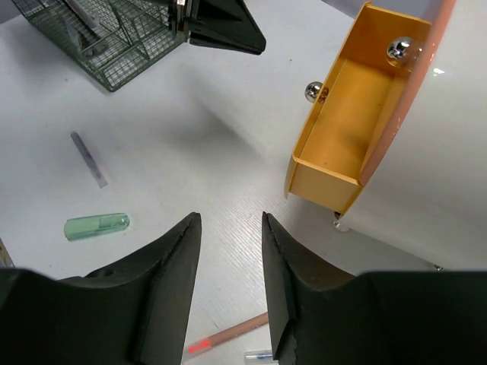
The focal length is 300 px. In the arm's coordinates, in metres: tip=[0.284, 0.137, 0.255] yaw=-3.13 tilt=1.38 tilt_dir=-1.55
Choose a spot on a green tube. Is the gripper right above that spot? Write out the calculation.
Green tube: pixel (97, 226)
Spot straight below the gripper: (245, 295)
Offset right in the image ≈ -0.201 m
Offset up in the image ≈ 0.086 m
Image right, in the arm's axes = (cos(yaw), sin(yaw)) = (cos(-3.13), sin(-3.13)) = (-1.000, -0.012)
Image up, in the arm's axes = (-sin(yaw), cos(yaw)) = (0.012, -1.000)
Move = offset right × image right + offset up × image up = -0.201 × (-1.000, -0.012) + 0.086 × (0.012, -1.000) = (0.202, -0.084) m
Target = tip + move = (0.284, 0.137) + (0.202, -0.084) = (0.486, 0.053) m
Length of the move = √(0.202² + (-0.084)²) = 0.219 m
Lined up (within 0.02 m)? 0.219 ≥ 0.02, so no
